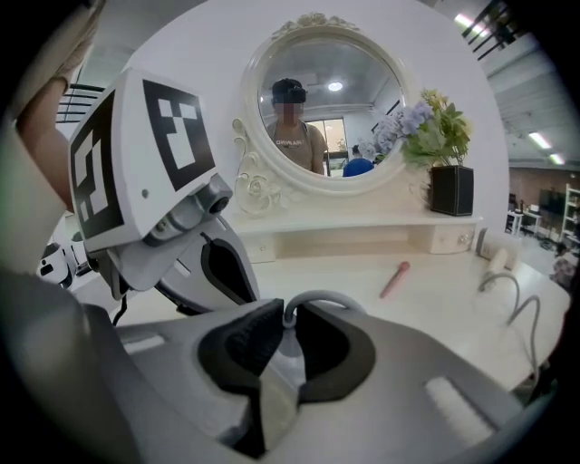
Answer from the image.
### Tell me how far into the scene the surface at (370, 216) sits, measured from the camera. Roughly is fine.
31 centimetres

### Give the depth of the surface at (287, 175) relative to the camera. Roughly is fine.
37 centimetres

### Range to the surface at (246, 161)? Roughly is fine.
39 centimetres

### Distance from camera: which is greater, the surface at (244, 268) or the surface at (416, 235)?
The surface at (416, 235)

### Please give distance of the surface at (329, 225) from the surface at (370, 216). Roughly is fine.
12 centimetres

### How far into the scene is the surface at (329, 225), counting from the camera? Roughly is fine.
29 centimetres

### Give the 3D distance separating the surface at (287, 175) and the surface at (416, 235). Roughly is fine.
40 centimetres

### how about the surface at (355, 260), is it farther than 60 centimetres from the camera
Nope

